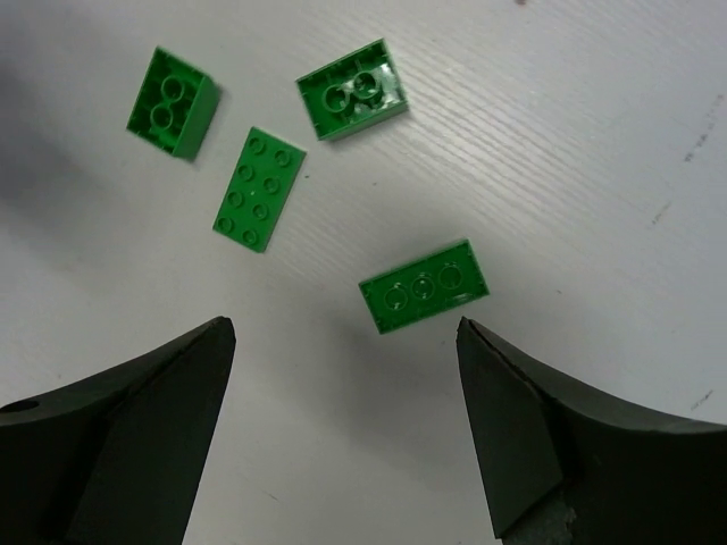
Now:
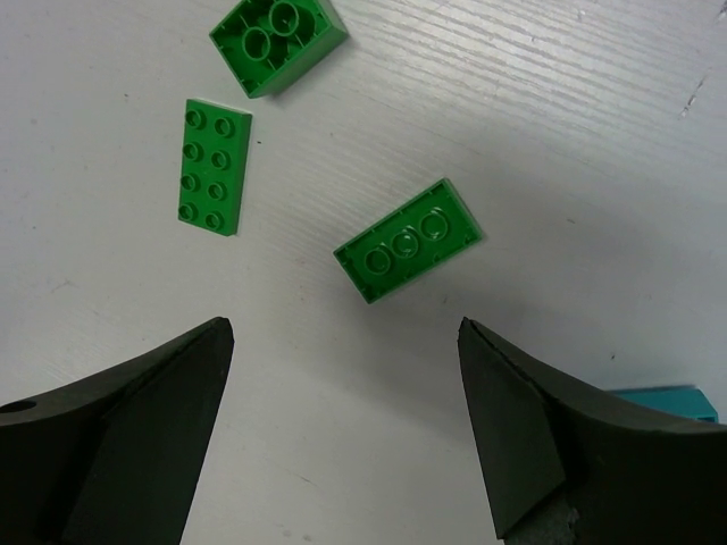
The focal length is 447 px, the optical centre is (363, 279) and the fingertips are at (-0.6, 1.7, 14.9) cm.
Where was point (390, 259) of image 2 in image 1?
[408, 298]
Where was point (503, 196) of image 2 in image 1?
[509, 263]
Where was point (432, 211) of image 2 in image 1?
[452, 264]
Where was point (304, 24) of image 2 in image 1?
[380, 93]
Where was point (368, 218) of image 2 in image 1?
[391, 260]
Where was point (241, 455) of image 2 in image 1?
[212, 466]
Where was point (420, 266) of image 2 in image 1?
[432, 308]
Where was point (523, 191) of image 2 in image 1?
[525, 261]
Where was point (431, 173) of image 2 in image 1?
[453, 233]
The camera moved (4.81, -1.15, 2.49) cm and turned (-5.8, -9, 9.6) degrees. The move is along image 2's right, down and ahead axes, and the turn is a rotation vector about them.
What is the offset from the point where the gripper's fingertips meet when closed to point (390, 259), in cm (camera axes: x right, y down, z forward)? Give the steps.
In image 1: (408, 298)
Lens distortion: small
Corrected for the turn = (408, 298) rotated by (5.8, 9, -9.6) degrees = (479, 239)
Shift in x = 479 - 390 = 89 px
Pixels from centre = 479 - 363 = 116 px
Depth = (focal length · move right - pixels from centre · move ahead) / shift = (447 · 4.81 - 116 · 2.49) / 89 = (2150.07 - 288.84) / 89 = 1861.23 / 89 = 20.9 cm
Right of the camera = (x - centre x) · depth / focal length = (390 - 363) · 20.9 / 447 = 1.3 cm
Down from the camera = (y - centre y) · depth / focal length = (259 - 279) · 20.9 / 447 = -0.9 cm
From the fingertips = (right, down, depth) - fingertips = (1.3, -0.9, 20.9) - (-0.6, 1.7, 14.9) = (1.9, -2.6, 6.0) cm
Between the fingers? no
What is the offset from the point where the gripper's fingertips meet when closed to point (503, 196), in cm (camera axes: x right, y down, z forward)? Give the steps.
In image 1: (509, 263)
Lens distortion: small
Corrected for the turn = (509, 263) rotated by (5.8, 9, -9.6) degrees = (584, 182)
Shift in x = 584 - 503 = 81 px
Pixels from centre = 584 - 363 = 221 px
Depth = (focal length · move right - pixels from centre · move ahead) / shift = (447 · 4.81 - 221 · 2.49) / 81 = (2150.07 - 550.29) / 81 = 1599.78 / 81 = 19.8 cm
Right of the camera = (x - centre x) · depth / focal length = (503 - 363) · 19.8 / 447 = 6.2 cm
Down from the camera = (y - centre y) · depth / focal length = (196 - 279) · 19.8 / 447 = -3.7 cm
From the fingertips = (right, down, depth) - fingertips = (6.2, -3.7, 19.8) - (-0.6, 1.7, 14.9) = (6.8, -5.4, 4.9) cm
Between the fingers? no
